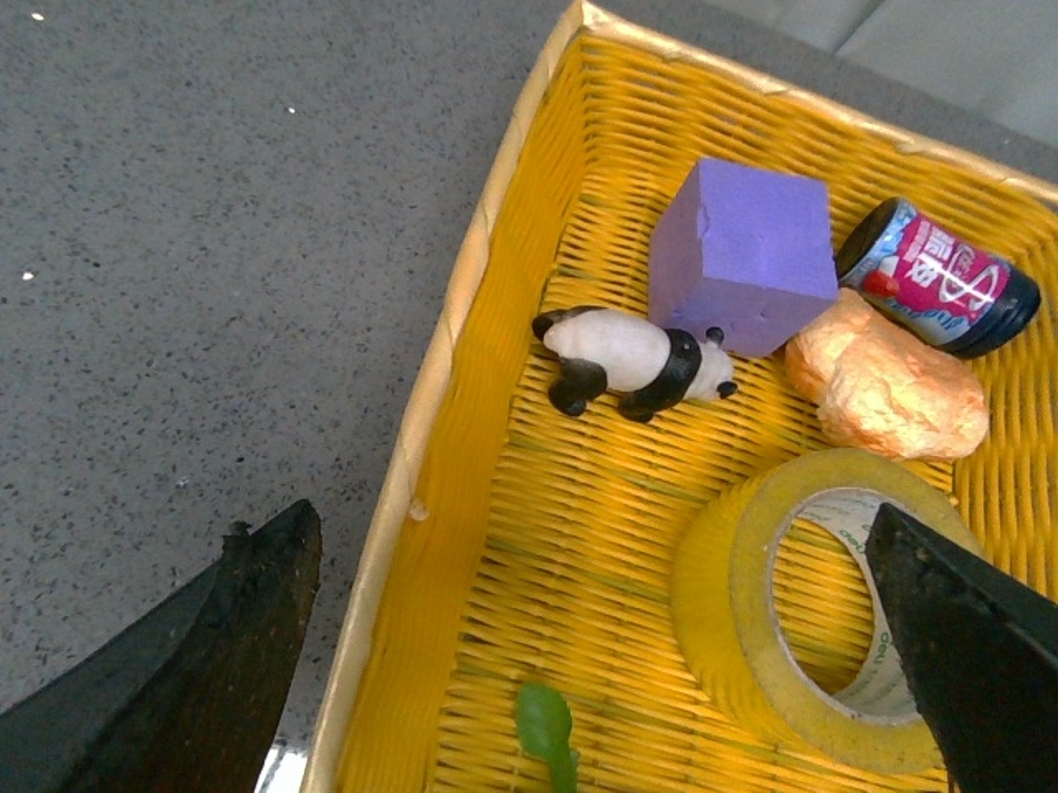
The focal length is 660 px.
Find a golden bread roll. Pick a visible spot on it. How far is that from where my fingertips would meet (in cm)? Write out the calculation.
Where the fingertips would meet: pixel (594, 526), depth: about 10.2 cm
Golden bread roll: pixel (895, 397), depth: about 26.7 cm
Ahead = object depth - fingertip depth = 26.7 - 10.2 = 16.5 cm
Right of the fingertips: about 13.9 cm
Down from the fingertips: about -2.2 cm
Straight-line distance = sqrt(ahead^2 + right^2 + down^2) = sqrt(16.5^2 + 13.9^2 + (-2.2)^2) = 21.7 cm
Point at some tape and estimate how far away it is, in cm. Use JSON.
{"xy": [835, 722], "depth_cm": 21.4}
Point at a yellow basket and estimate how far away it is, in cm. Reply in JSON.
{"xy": [526, 529], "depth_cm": 26.4}
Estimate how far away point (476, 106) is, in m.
0.341
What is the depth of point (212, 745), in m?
0.073
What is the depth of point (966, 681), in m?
0.082
